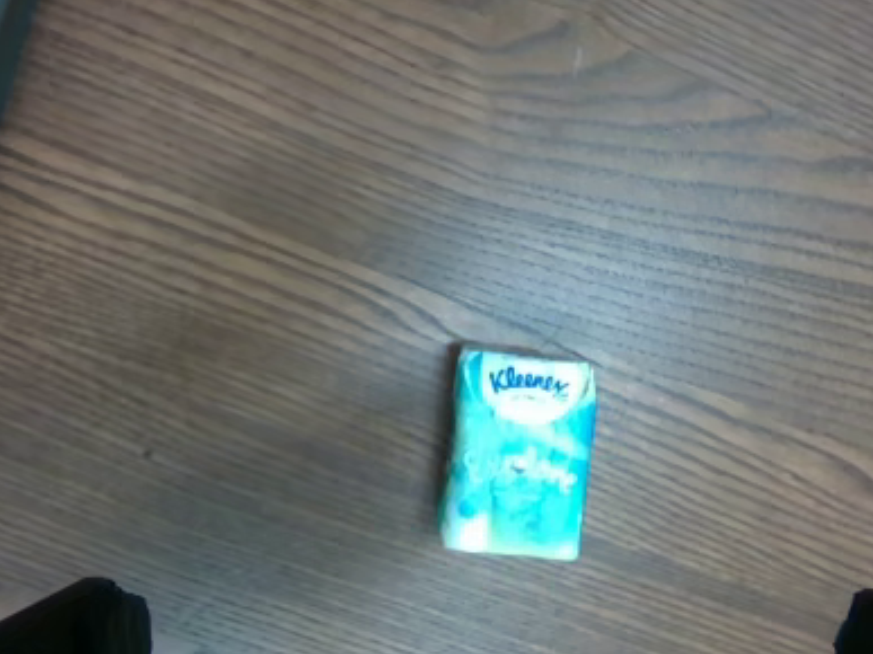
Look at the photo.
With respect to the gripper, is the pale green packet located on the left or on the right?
Right
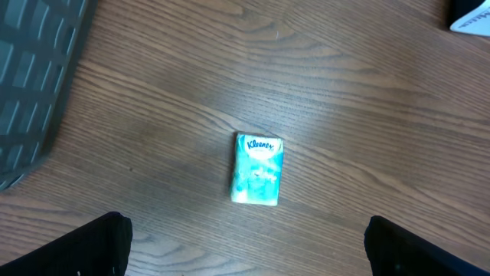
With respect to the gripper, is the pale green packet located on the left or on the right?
Right
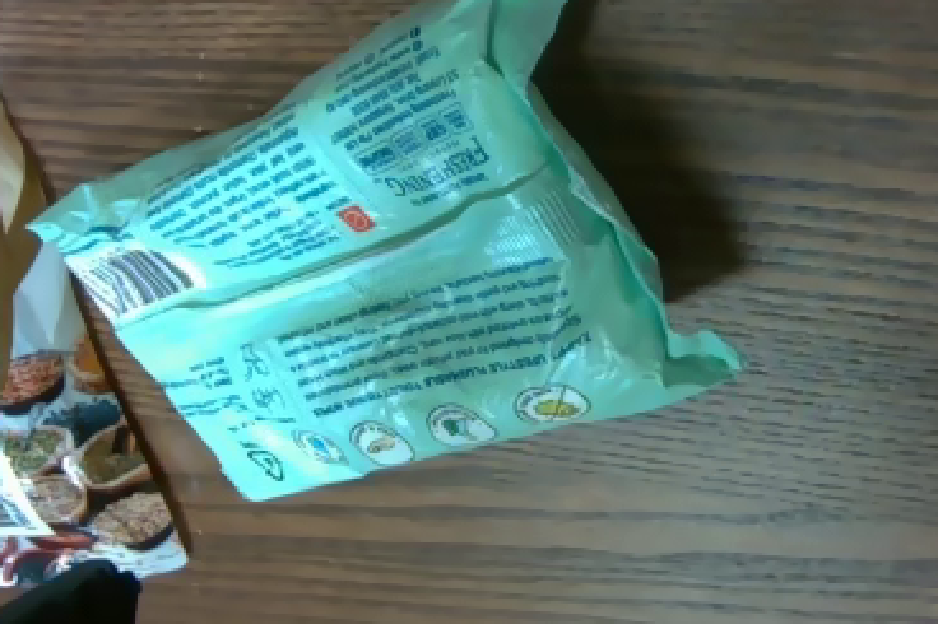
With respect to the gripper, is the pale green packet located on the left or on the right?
Left
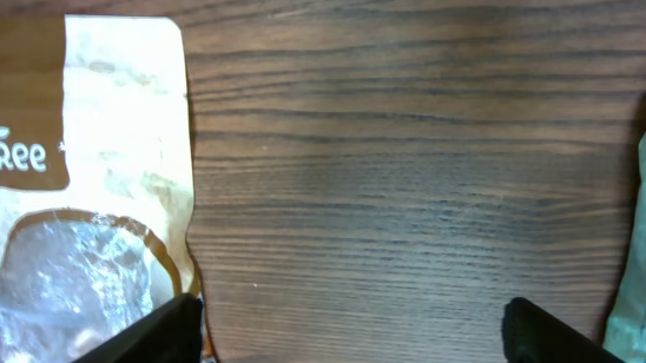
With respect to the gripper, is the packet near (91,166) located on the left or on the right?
Left
